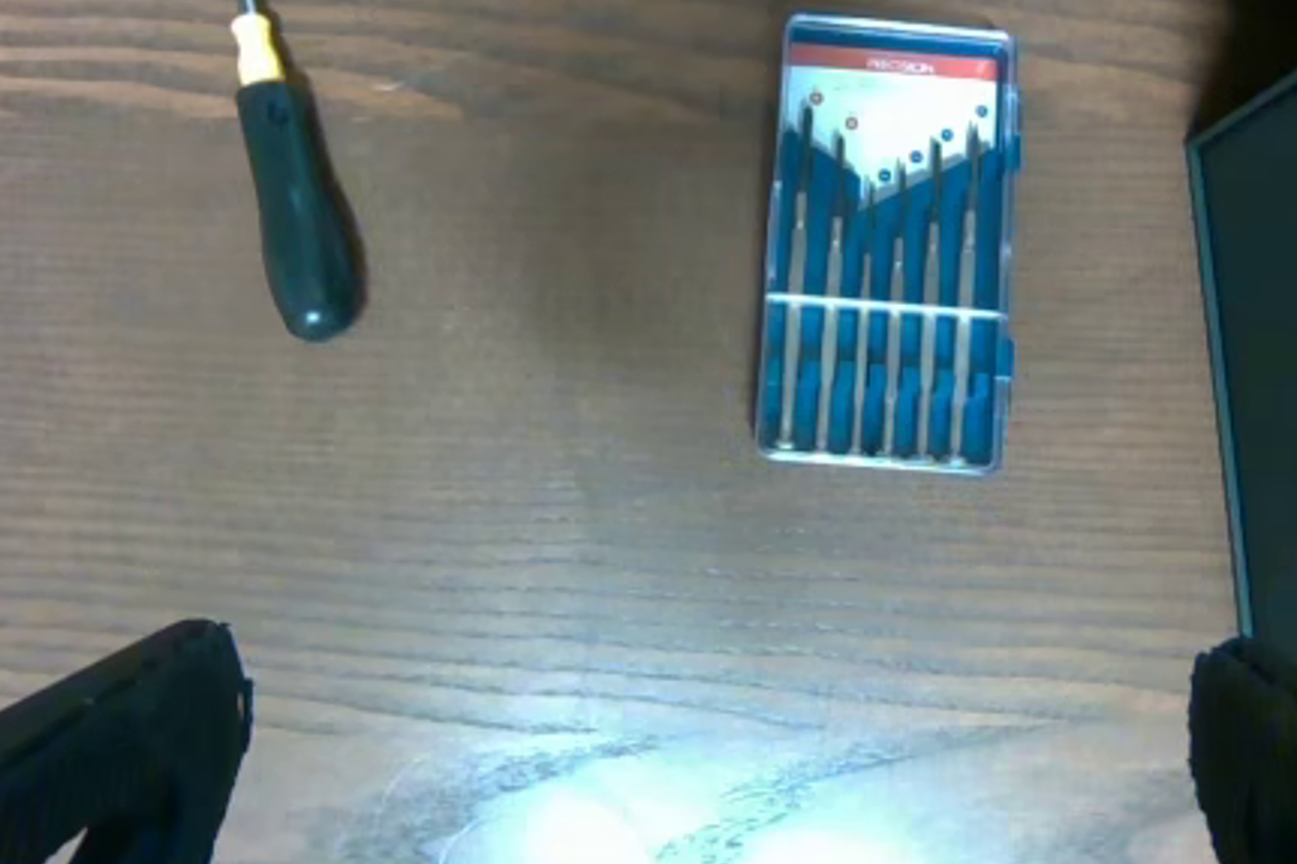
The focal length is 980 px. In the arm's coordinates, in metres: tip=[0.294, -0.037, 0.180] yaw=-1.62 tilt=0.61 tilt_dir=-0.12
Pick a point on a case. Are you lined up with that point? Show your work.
Case: at (892, 245)
Going straight down, the gripper lands at: (691, 551)
Offset right in the picture ≈ 0.059 m
Offset up in the picture ≈ 0.089 m
Picture right, in the arm's axes = (cos(yaw), sin(yaw)) = (cos(-1.62), sin(-1.62)) = (-0.049, -0.999)
Picture up, in the arm's axes = (-sin(yaw), cos(yaw)) = (0.999, -0.049)
Move = offset right · picture right + offset up · picture up = 0.059 · (-0.049, -0.999) + 0.089 · (0.999, -0.049) = (0.086, -0.063) m
Goal = tip + move = (0.294, -0.037) + (0.086, -0.063) = (0.380, -0.100) m
Distance to move = √(0.086² + (-0.063)²) = 0.107 m
Lined up (within 0.02 m)? 0.107 ≥ 0.02, so no
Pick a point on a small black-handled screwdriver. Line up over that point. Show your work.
Small black-handled screwdriver: at (284, 130)
Going straight down, the gripper lands at: (691, 551)
Offset right in the picture ≈ -0.118 m
Offset up in the picture ≈ 0.117 m
Picture right, in the arm's axes = (cos(yaw), sin(yaw)) = (cos(-1.62), sin(-1.62)) = (-0.049, -0.999)
Picture up, in the arm's axes = (-sin(yaw), cos(yaw)) = (0.999, -0.049)
Move = offset right · picture right + offset up · picture up = -0.118 · (-0.049, -0.999) + 0.117 · (0.999, -0.049) = (0.123, 0.112) m
Goal = tip + move = (0.294, -0.037) + (0.123, 0.112) = (0.417, 0.075) m
Distance to move = √(0.123² + 0.112²) = 0.166 m
Lined up before the move (within 0.02 m)? 0.166 ≥ 0.02, so no
